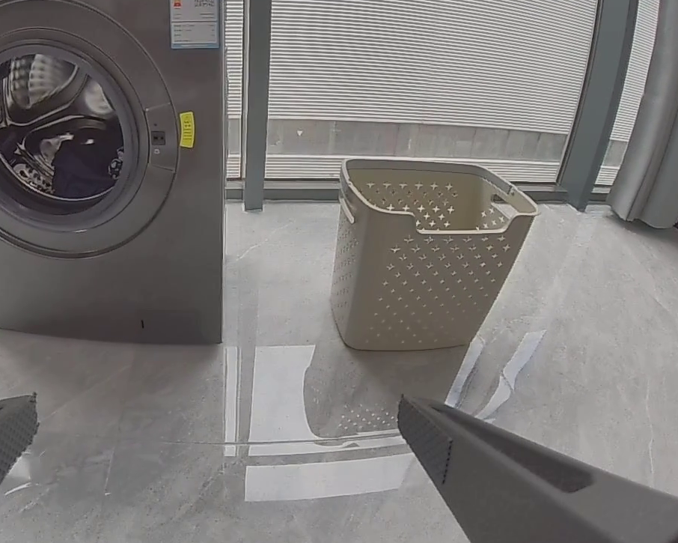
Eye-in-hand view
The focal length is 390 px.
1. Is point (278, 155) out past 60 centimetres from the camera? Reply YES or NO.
YES
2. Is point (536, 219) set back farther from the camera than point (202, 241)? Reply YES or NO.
YES
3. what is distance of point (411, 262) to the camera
Its depth is about 75 centimetres.
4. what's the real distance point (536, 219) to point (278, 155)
Approximately 109 centimetres.
